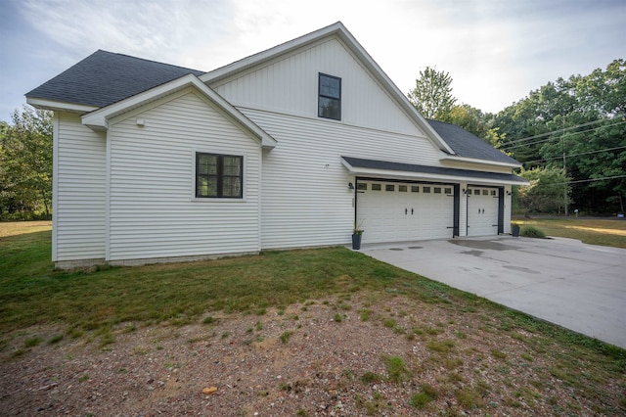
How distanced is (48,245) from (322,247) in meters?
10.2

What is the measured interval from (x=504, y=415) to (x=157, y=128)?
802 centimetres

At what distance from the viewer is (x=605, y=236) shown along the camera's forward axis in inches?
539

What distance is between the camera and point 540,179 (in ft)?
88.2

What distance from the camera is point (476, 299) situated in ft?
14.9

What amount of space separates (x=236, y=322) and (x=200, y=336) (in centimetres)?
51

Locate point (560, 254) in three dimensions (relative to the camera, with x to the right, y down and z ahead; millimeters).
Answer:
(8265, 1549, 8445)

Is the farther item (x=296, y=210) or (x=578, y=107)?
(x=578, y=107)

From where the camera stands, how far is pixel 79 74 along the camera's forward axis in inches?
285

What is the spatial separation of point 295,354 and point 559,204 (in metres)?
35.6

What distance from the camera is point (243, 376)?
2424mm

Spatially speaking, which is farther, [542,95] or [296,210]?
[542,95]

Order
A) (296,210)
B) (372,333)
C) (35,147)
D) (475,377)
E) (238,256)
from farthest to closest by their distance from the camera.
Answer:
(35,147) > (296,210) > (238,256) > (372,333) > (475,377)

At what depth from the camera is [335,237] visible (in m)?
9.42

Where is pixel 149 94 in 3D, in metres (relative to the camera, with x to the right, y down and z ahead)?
(-4.01, -2.79, 6.20)

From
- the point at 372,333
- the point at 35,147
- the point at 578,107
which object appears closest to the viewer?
the point at 372,333

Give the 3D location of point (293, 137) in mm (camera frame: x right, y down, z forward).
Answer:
(-658, -2445, 8734)

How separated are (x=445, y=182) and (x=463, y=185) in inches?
44.1

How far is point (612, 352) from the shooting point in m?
2.96

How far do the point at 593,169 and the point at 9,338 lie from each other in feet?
165

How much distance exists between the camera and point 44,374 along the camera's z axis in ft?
8.09

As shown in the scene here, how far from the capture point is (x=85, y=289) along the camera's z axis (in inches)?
187

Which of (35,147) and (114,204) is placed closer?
(114,204)
